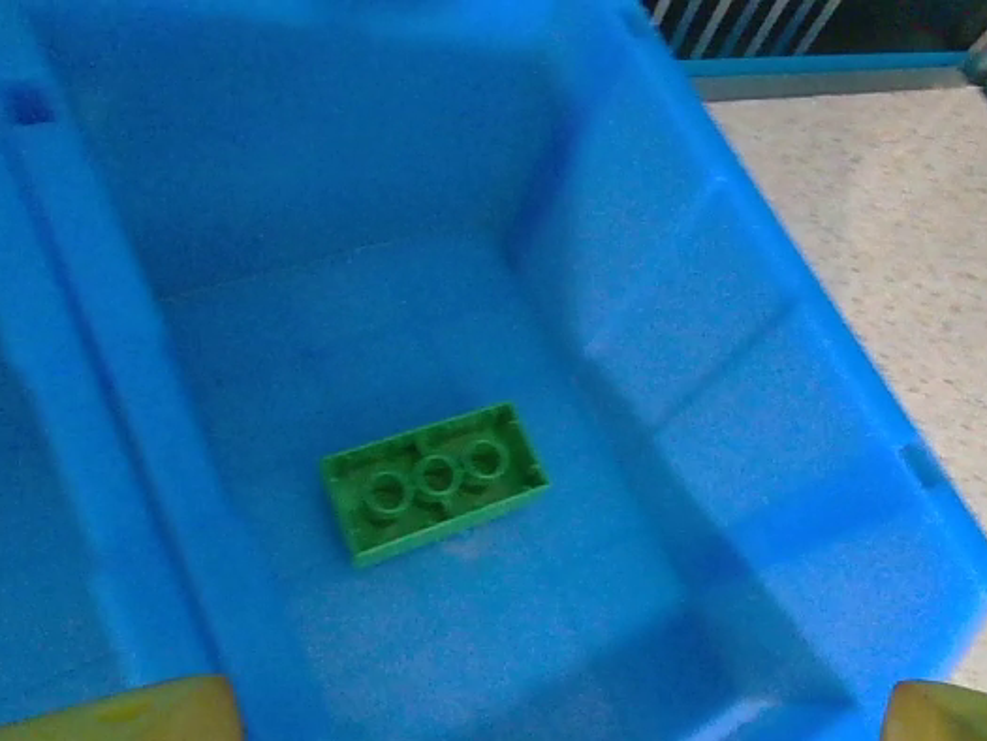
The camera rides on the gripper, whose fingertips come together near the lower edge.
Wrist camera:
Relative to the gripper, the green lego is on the left.
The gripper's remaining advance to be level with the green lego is 13.4 centimeters.
